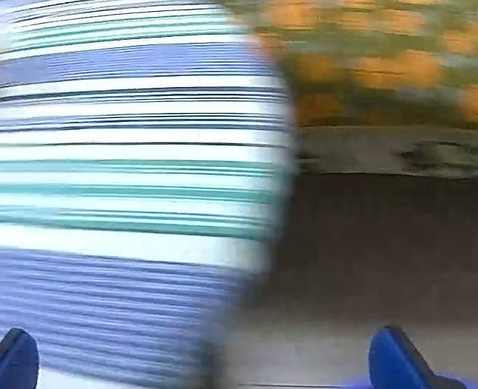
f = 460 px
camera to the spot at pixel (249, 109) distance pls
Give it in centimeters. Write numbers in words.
Twenty-six centimetres.
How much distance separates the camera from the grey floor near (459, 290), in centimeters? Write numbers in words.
Sixty-eight centimetres.
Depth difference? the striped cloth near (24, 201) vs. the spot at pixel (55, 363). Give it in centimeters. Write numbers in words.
Six centimetres.
